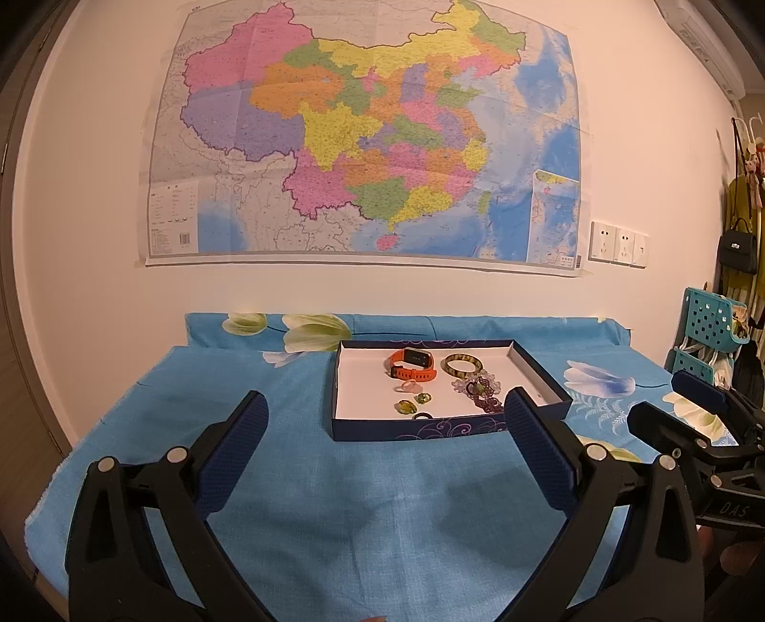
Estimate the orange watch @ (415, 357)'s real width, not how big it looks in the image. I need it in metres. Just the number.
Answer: 0.067
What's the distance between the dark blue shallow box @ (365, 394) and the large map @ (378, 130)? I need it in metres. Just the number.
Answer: 0.415
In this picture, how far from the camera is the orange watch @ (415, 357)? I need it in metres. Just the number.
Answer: 0.443
